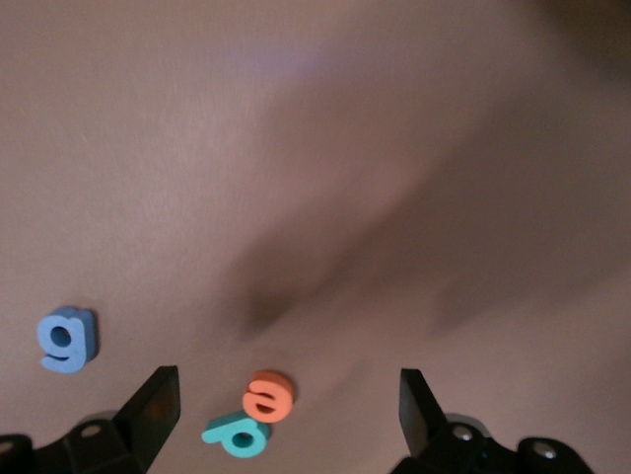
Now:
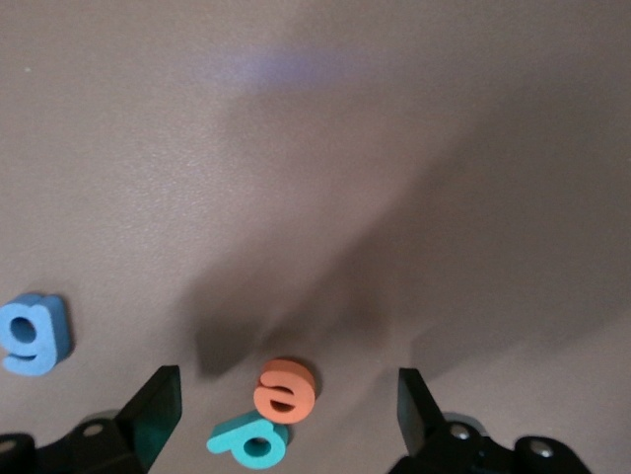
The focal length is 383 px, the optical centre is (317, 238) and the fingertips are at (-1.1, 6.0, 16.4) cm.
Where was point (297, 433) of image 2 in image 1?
[276, 428]
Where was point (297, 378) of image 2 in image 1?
[279, 387]
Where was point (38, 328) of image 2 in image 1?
[73, 335]
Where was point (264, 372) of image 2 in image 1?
[253, 381]
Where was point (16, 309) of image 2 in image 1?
[56, 320]
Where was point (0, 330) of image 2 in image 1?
[41, 335]
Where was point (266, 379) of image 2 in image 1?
[254, 387]
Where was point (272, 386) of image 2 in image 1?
[258, 393]
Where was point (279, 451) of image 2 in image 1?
[260, 444]
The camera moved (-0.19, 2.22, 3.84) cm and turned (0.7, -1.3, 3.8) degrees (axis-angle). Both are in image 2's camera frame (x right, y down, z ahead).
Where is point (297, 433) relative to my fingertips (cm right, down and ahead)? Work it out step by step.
In image 1: (276, 428)
Lens distortion: small
Corrected for the turn = (276, 428) rotated by (-0.7, 1.3, -3.8) degrees = (297, 436)
Disparity in y = 436 - 433 = 3 px, too small to triangulate
Depth by eye ≈ 16.8 cm
Right of the camera = (x - centre x) * depth / focal length = (297 - 317) * 16.8 / 383 = -0.9 cm
Down from the camera = (y - centre y) * depth / focal length = (433 - 238) * 16.8 / 383 = 8.6 cm
From the fingertips = (right, down, depth) - fingertips = (-0.9, 8.6, 16.8) - (-1.1, 6.0, 16.4) = (0.2, 2.6, 0.4) cm
Between the fingers? no
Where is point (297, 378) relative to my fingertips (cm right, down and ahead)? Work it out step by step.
In image 1: (279, 387)
Lens distortion: small
Corrected for the turn = (279, 387) rotated by (-0.7, 1.3, -3.8) degrees = (298, 394)
Disparity in y = 394 - 378 = 16 px
Pixels from centre = 394 - 238 = 156 px
Depth = (focal length * move down - pixels from centre * move ahead) / disparity = (383 * 2.22 - 156 * 3.84) / 16 = (850.26 - 599.04) / 16 = 251.22 / 16 = 15.7 cm
Right of the camera = (x - centre x) * depth / focal length = (297 - 317) * 15.7 / 383 = -0.8 cm
Down from the camera = (y - centre y) * depth / focal length = (378 - 238) * 15.7 / 383 = 5.7 cm
From the fingertips = (right, down, depth) - fingertips = (-0.8, 5.7, 15.7) - (-1.1, 6.0, 16.4) = (0.3, -0.3, -0.7) cm
Between the fingers? yes
